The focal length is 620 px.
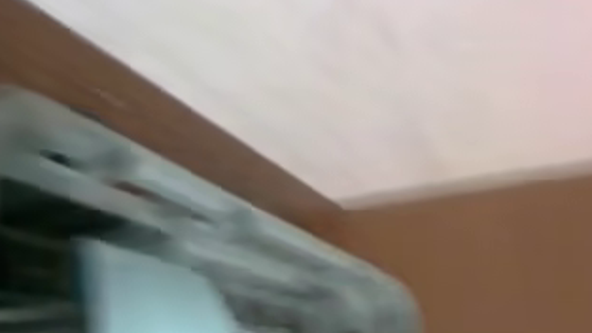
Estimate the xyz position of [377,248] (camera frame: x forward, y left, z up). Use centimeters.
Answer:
(72.7, -8.9, -9.5)

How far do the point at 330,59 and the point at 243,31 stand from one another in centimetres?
6.9

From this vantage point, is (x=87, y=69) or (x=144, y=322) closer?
(x=144, y=322)

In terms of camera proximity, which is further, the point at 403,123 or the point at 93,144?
the point at 403,123

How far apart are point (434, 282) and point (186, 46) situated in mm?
439

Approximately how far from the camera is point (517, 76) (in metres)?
0.452

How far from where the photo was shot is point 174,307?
199 millimetres

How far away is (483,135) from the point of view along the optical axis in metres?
0.563

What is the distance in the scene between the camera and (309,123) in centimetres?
50.1

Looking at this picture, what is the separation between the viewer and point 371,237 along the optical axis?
2.406 feet

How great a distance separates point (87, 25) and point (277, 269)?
7.46 inches

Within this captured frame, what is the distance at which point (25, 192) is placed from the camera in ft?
0.693

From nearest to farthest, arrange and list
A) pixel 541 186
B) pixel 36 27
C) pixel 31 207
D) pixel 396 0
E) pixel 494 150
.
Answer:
pixel 31 207, pixel 36 27, pixel 396 0, pixel 494 150, pixel 541 186

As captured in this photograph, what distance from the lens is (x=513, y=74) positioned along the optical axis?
17.65 inches

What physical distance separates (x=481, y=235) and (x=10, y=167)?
23.05 inches

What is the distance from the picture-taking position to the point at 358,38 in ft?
1.241

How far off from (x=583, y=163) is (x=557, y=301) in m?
0.140

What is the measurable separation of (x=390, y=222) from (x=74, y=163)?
0.570 m

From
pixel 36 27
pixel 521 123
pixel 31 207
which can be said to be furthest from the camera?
pixel 521 123

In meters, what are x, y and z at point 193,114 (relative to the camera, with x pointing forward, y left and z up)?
(0.453, 0.077, 0.039)

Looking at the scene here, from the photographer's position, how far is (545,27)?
38.9cm

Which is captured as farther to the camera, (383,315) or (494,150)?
(494,150)

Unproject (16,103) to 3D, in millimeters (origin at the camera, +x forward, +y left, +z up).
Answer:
(157, 76, 17)
